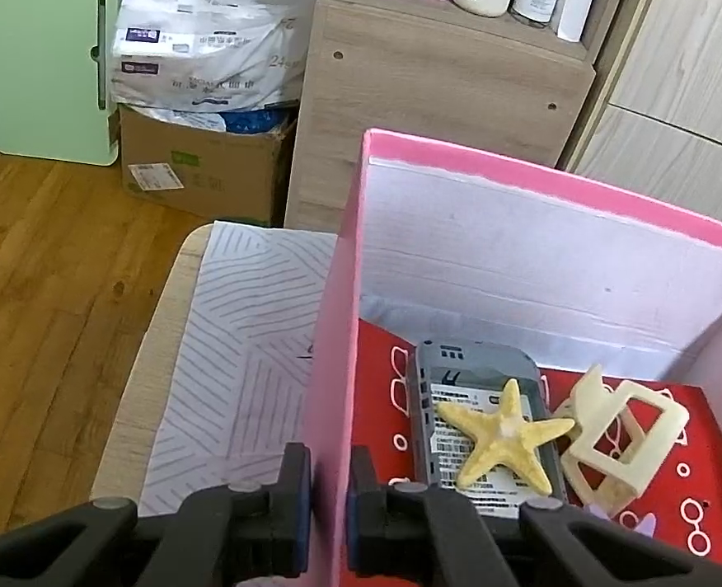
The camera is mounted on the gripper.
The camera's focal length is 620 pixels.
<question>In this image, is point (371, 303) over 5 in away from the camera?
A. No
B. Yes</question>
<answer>B</answer>
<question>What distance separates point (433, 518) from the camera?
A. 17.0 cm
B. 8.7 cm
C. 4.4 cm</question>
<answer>B</answer>
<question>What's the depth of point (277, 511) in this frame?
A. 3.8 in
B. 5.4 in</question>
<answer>A</answer>
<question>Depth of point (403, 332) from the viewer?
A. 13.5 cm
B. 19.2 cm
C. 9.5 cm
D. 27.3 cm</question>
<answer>D</answer>
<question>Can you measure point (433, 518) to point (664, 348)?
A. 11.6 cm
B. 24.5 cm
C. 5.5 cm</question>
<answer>B</answer>
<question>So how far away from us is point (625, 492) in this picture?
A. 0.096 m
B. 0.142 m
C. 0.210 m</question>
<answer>C</answer>
